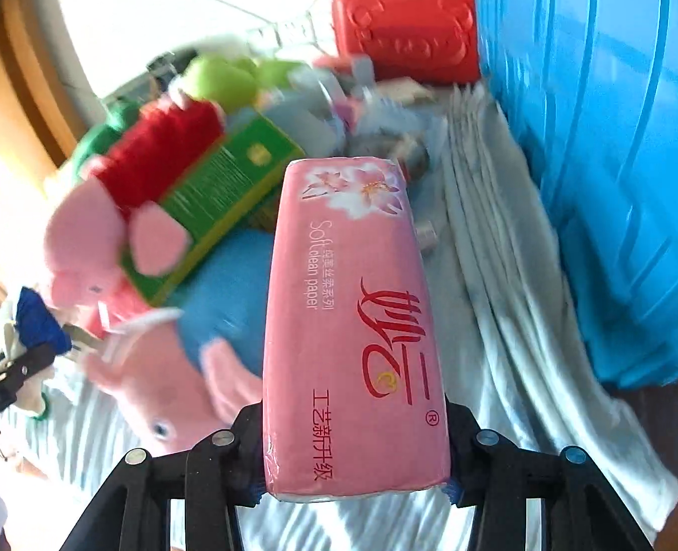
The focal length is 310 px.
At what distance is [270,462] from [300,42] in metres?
0.87

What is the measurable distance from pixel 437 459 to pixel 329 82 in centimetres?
41.2

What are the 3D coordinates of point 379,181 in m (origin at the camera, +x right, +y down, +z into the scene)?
(0.015, -0.036, 0.114)

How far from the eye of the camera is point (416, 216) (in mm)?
307

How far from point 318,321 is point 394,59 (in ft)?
2.13

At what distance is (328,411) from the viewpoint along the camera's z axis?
71 millimetres

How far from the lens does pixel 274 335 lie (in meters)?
0.08

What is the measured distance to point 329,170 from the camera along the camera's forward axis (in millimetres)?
119

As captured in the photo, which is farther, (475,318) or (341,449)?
(475,318)

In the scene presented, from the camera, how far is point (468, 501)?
0.06 metres

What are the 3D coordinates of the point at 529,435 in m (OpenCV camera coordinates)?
(0.132, 0.110, 0.163)

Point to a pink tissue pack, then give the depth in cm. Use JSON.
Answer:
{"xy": [352, 326], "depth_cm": 8.3}

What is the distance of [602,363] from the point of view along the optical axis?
15.9 centimetres

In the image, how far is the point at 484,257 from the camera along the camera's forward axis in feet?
0.84

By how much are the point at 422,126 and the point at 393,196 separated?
0.31 meters

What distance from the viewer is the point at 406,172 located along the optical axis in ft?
1.05

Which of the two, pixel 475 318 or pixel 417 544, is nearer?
pixel 417 544

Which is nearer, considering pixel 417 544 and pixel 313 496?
pixel 313 496
